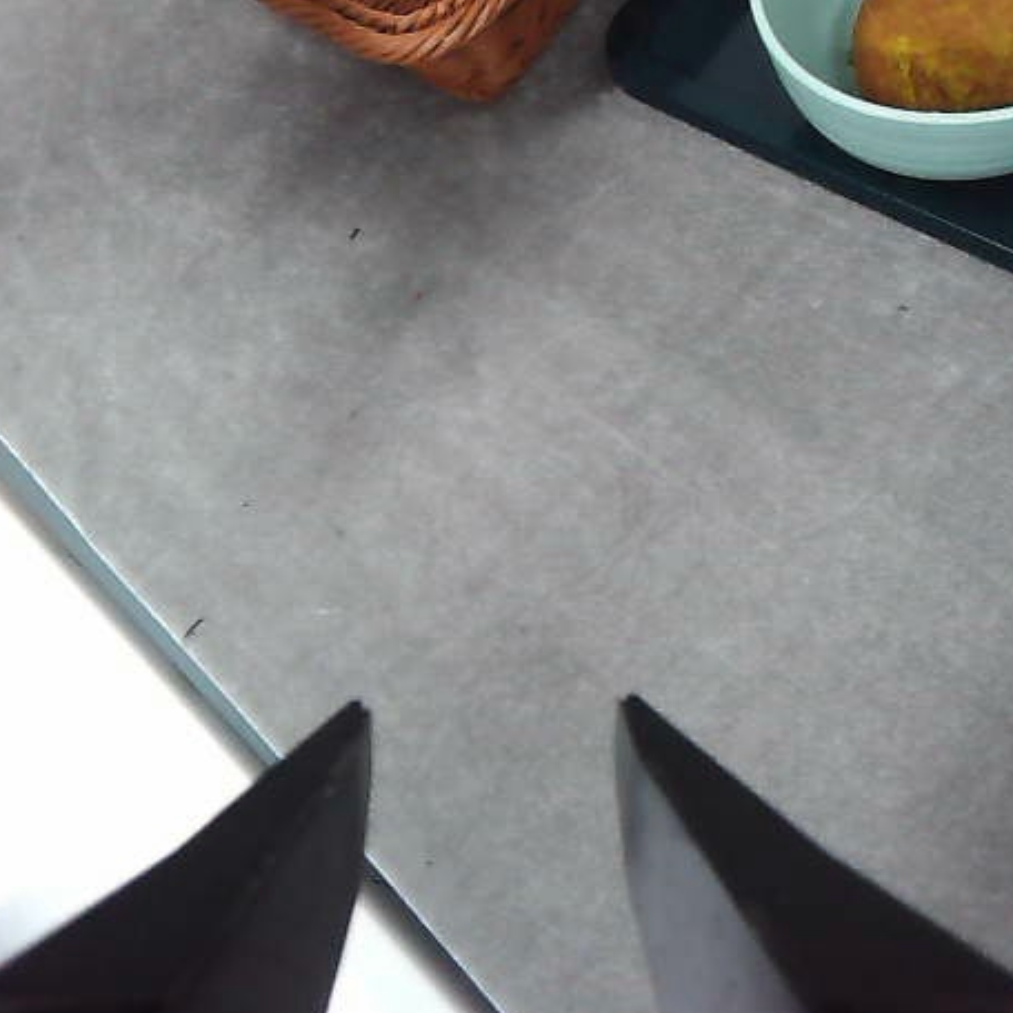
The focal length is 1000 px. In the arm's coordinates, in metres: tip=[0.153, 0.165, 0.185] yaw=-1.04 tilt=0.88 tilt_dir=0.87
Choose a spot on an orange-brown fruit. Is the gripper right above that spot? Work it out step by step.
Orange-brown fruit: at (987, 29)
Where the gripper would land: (722, 859)
Offset right in the picture ≈ 0.098 m
Offset up in the picture ≈ 0.202 m
Picture right, in the arm's axes = (cos(yaw), sin(yaw)) = (cos(-1.04), sin(-1.04)) = (0.506, -0.862)
Picture up, in the arm's axes = (-sin(yaw), cos(yaw)) = (0.862, 0.506)
Move = offset right × picture right + offset up × picture up = 0.098 × (0.506, -0.862) + 0.202 × (0.862, 0.506) = (0.224, 0.018) m
Goal = tip + move = (0.153, 0.165) + (0.224, 0.018) = (0.377, 0.183) m
Distance to move = √(0.224² + 0.018²) = 0.225 m
Lined up (within 0.02 m)? 0.225 ≥ 0.02, so no
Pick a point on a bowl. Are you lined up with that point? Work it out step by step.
Bowl: at (936, 127)
Where the gripper would land: (722, 859)
Offset right in the picture ≈ 0.078 m
Offset up in the picture ≈ 0.165 m
Picture right, in the arm's axes = (cos(yaw), sin(yaw)) = (cos(-1.04), sin(-1.04)) = (0.506, -0.862)
Picture up, in the arm's axes = (-sin(yaw), cos(yaw)) = (0.862, 0.506)
Move = offset right × picture right + offset up × picture up = 0.078 × (0.506, -0.862) + 0.165 × (0.862, 0.506) = (0.182, 0.016) m
Goal = tip + move = (0.153, 0.165) + (0.182, 0.016) = (0.335, 0.181) m
Distance to move = √(0.182² + 0.016²) = 0.183 m
Lined up (within 0.02 m)? 0.183 ≥ 0.02, so no
